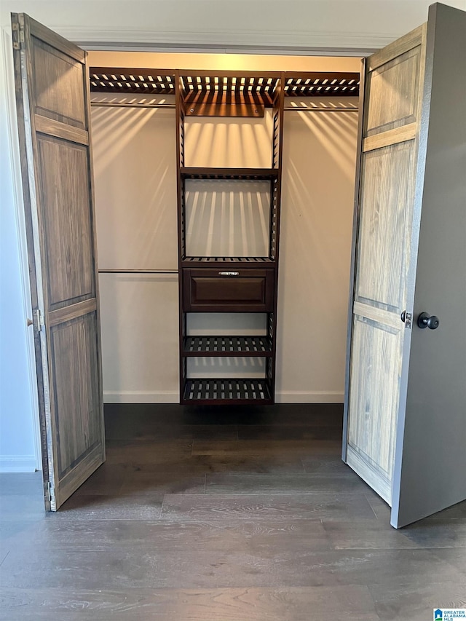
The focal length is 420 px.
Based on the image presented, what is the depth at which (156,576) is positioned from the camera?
1658 mm

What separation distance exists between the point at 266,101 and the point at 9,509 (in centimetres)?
289

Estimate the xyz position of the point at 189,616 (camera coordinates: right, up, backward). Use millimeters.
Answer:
(-155, -1093, -1488)

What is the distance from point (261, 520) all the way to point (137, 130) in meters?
2.61

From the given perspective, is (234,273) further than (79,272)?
Yes

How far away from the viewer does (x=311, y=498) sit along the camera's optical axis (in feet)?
7.04

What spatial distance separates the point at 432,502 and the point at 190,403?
1.54 m

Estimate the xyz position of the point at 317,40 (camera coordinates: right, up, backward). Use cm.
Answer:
(42, 135, -209)

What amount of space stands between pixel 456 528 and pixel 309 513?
26.5 inches

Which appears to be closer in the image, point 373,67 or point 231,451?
point 373,67

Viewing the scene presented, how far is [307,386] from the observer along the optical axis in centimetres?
337

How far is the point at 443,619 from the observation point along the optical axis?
149cm

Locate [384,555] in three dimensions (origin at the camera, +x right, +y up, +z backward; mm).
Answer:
(643, -1045, -1772)

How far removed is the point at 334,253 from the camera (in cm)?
321

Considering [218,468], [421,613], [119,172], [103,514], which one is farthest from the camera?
[119,172]

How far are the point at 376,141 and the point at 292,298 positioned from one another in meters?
1.42

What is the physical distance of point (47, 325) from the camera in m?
1.90

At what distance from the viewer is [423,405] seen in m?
1.87

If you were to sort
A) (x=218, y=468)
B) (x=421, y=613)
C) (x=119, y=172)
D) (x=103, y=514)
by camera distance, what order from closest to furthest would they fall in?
(x=421, y=613), (x=103, y=514), (x=218, y=468), (x=119, y=172)

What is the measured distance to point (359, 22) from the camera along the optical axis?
2.07 m

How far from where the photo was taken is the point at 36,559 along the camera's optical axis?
174cm

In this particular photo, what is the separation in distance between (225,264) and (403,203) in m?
1.20
